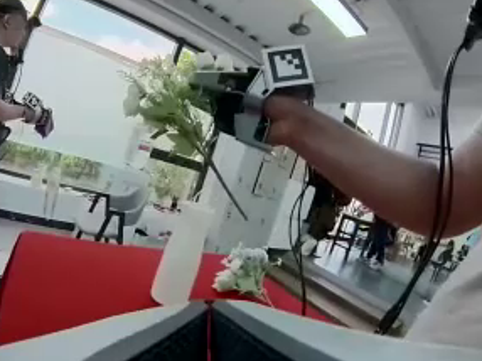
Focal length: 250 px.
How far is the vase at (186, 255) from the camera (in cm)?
56.2
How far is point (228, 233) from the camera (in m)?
3.079
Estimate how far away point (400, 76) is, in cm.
259.4
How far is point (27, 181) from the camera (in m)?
2.393
